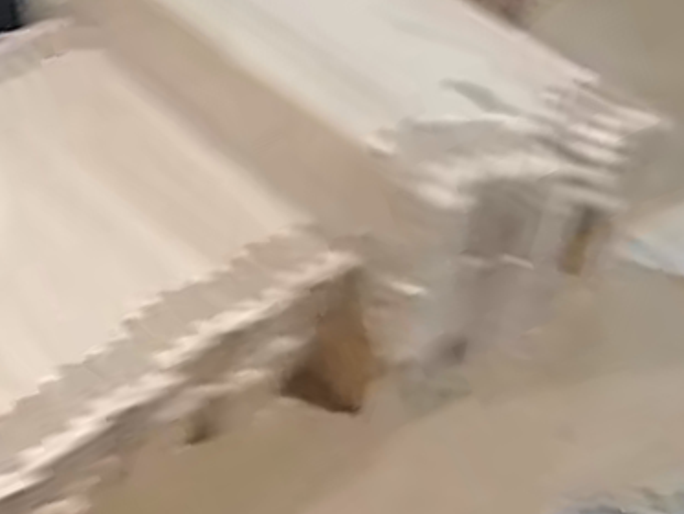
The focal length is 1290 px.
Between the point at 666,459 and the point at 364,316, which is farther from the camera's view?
the point at 666,459

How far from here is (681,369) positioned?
1.173m

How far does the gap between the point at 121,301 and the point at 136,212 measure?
0.092 metres

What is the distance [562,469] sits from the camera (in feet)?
3.534

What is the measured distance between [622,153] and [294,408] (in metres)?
0.326

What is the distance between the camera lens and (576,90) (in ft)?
3.456

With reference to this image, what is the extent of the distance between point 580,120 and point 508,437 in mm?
254

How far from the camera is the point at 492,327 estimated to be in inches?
40.13

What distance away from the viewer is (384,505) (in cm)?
99.1

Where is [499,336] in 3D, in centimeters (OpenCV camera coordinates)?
(12.0, 6.2, 102.7)

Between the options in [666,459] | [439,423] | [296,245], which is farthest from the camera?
[666,459]

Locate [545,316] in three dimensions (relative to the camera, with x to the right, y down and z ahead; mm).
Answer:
(156, 46, 1036)

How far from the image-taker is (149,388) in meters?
0.824

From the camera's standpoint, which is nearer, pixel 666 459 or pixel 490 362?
pixel 490 362

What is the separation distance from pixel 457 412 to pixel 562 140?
223mm

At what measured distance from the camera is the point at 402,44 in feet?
3.353

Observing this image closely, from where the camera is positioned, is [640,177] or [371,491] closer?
[371,491]

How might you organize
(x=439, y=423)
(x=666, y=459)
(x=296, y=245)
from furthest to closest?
(x=666, y=459)
(x=439, y=423)
(x=296, y=245)

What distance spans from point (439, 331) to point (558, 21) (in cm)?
90.5

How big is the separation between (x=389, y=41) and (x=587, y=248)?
0.223 meters

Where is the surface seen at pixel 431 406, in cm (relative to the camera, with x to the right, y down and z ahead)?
(6.8, 11.6, 102.1)

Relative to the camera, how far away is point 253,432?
0.991m

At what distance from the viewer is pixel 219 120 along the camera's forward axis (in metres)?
0.991
